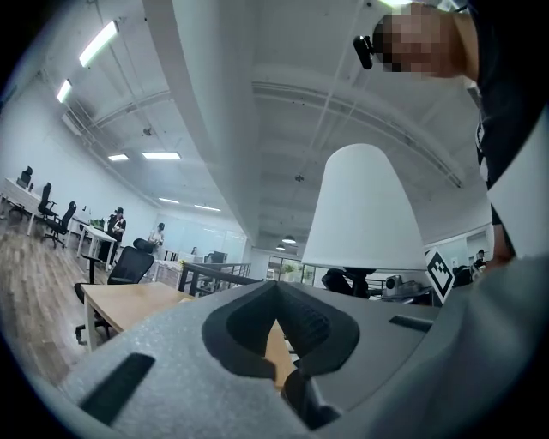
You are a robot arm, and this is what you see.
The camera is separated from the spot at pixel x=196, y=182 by 412.6 cm.
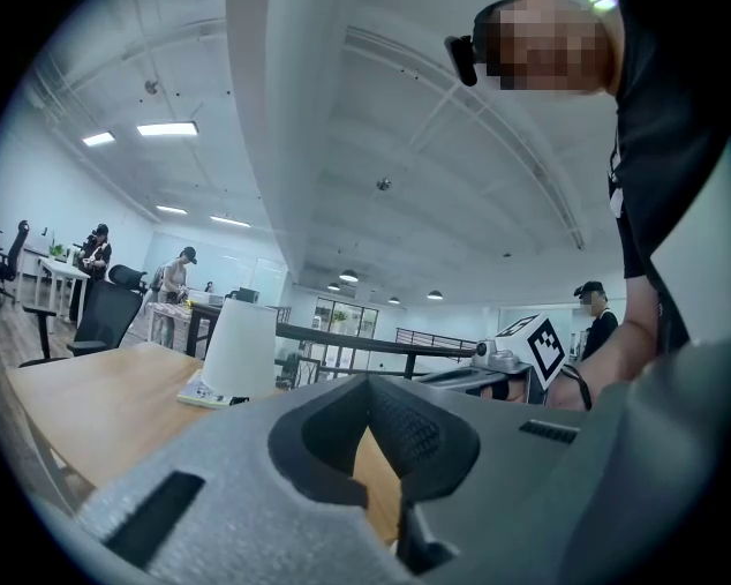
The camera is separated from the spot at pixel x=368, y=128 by 188.8 cm.
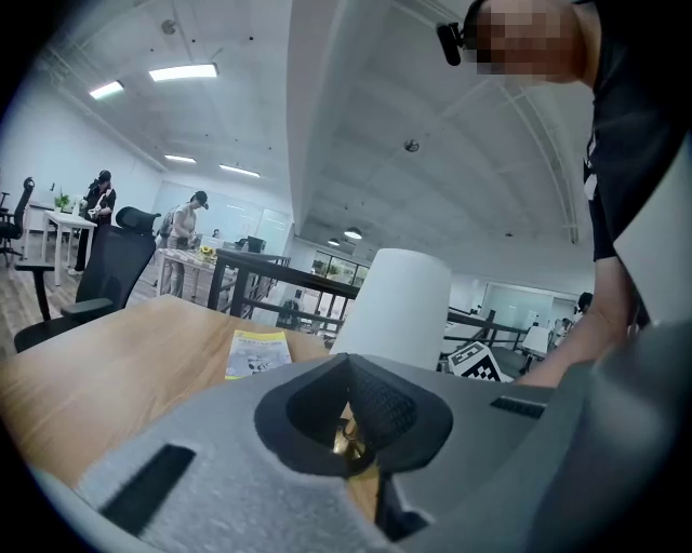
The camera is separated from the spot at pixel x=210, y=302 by 77.4 cm.
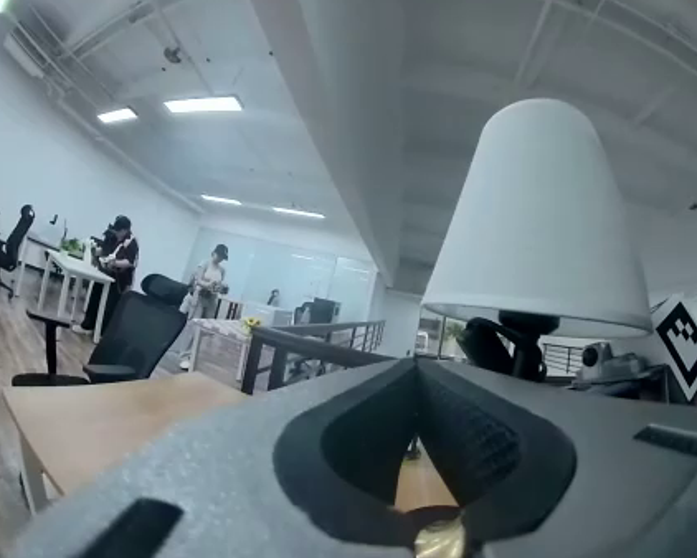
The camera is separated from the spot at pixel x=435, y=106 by 234.9 cm.
